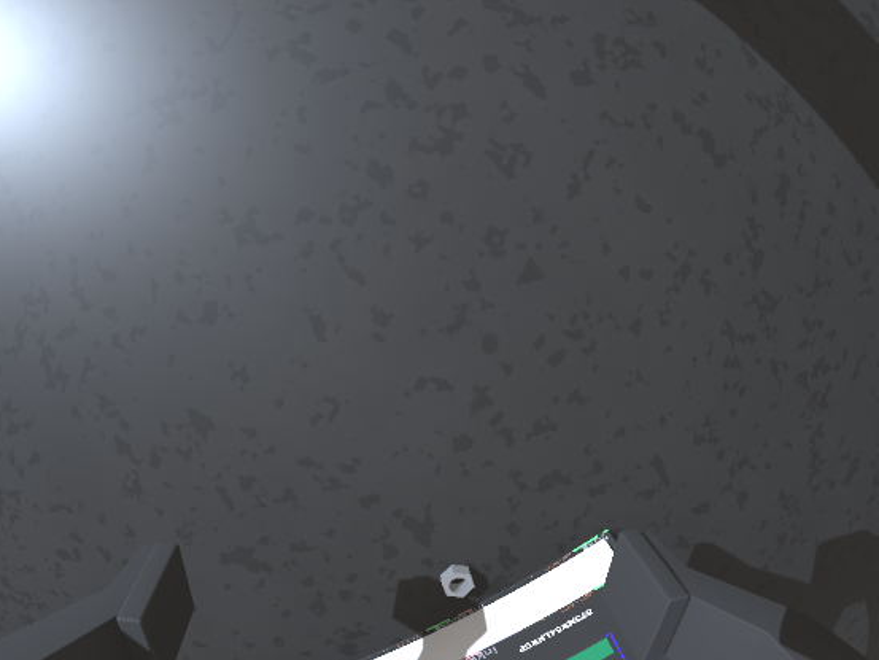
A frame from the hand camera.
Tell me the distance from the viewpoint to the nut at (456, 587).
approximately 15.9 cm
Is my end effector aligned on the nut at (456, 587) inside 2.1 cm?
nope
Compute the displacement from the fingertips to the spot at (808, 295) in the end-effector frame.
right by 14.9 cm, up by 6.5 cm, forward by 4.3 cm
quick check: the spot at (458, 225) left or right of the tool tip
right
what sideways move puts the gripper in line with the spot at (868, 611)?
right by 27.8 cm
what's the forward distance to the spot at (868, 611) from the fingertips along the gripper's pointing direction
approximately 2.4 cm
